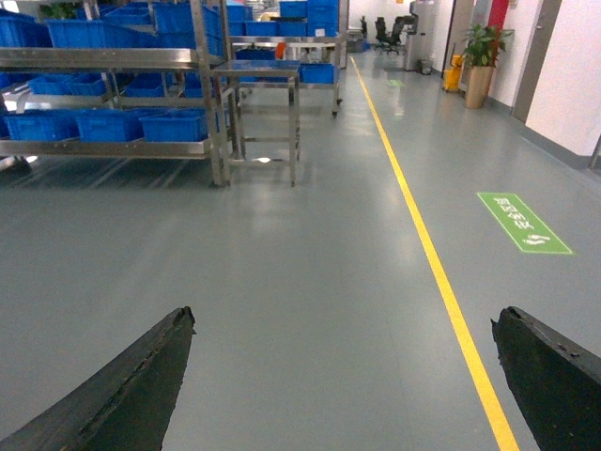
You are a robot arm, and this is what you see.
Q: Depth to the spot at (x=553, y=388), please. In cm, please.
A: 8 centimetres
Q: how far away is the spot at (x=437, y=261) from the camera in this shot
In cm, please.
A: 188 centimetres
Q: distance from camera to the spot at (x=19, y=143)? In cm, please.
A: 239 centimetres
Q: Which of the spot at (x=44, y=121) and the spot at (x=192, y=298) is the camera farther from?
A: the spot at (x=44, y=121)
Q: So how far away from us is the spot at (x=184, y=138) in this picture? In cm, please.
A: 238 centimetres
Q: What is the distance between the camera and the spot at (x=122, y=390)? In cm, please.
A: 7 centimetres
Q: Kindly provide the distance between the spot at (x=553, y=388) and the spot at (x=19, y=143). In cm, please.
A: 304 centimetres
